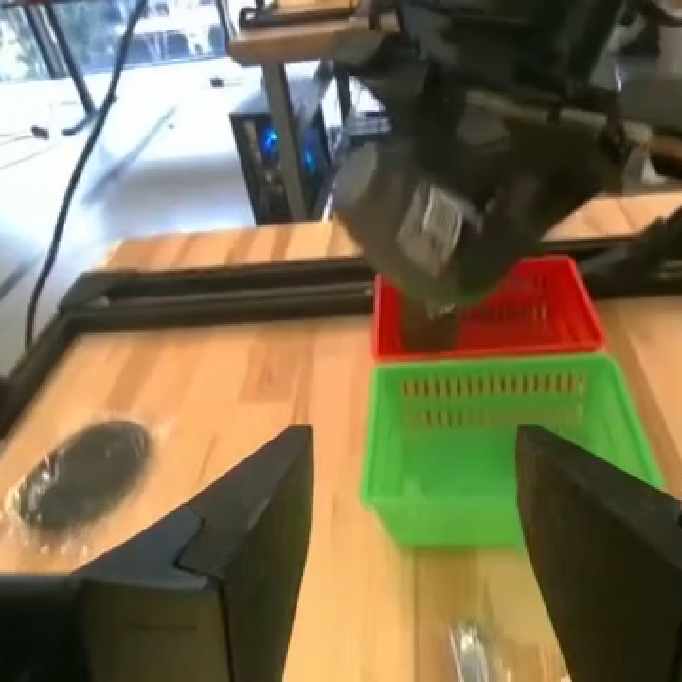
**Question:** Hit the black disc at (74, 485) sideways toward the nearest side edge of the frame. Which way is that, right or left?
A) left B) right
**Answer:** A) left

**Question:** Which side should I shove the black disc from, right or left, so it slides out of the frame across the more distant side edge?
A) left B) right
**Answer:** A) left

